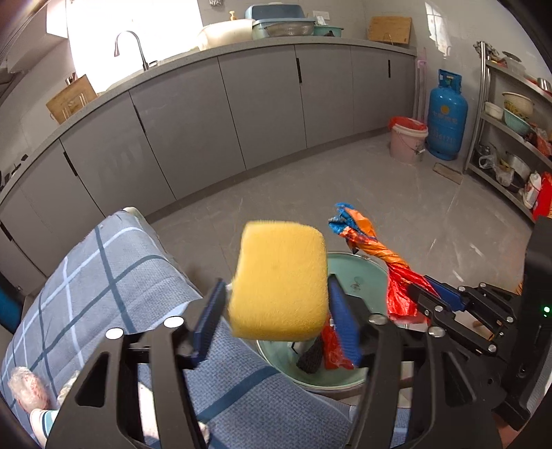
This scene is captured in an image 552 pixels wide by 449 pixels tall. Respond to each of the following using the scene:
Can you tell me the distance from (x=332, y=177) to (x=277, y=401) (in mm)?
1142

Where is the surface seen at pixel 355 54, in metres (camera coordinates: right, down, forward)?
(0.505, -1.063, 0.924)

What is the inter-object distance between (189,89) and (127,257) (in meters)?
0.845

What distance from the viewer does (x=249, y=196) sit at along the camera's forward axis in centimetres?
112.3

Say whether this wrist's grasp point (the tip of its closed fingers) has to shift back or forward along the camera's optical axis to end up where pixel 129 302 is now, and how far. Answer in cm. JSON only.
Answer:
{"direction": "forward", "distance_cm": 7.1}

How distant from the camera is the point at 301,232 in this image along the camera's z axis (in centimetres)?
12.2

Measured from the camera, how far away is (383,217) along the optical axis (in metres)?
0.885

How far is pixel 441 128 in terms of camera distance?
0.999 metres

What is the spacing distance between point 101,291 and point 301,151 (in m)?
1.248

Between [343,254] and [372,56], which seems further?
[372,56]

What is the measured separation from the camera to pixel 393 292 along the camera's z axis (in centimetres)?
17.4

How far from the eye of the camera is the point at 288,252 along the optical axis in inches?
4.51

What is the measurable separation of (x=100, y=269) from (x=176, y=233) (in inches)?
31.72

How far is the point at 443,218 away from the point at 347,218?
0.966 m

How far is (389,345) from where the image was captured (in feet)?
0.181

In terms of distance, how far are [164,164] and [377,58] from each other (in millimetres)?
1508

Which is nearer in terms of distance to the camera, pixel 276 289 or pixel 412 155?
pixel 276 289

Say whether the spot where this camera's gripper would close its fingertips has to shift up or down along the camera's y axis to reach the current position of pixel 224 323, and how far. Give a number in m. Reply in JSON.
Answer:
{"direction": "down", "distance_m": 0.064}

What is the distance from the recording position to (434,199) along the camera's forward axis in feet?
2.975

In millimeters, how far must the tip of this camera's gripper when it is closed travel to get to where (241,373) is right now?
90

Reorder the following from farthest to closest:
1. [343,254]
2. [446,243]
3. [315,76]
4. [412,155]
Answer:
[412,155] > [315,76] > [446,243] > [343,254]

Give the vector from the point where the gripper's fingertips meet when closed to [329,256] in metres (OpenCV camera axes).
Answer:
(0.091, 0.014, 0.206)

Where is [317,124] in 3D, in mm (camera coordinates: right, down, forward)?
(270, -620, 1170)

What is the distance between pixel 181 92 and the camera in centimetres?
75.1

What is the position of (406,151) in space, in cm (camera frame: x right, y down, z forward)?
(83.3, -46.7, 108.7)

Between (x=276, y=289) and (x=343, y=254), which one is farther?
(x=343, y=254)

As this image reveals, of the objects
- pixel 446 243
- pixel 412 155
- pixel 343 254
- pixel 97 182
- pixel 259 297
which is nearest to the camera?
pixel 259 297
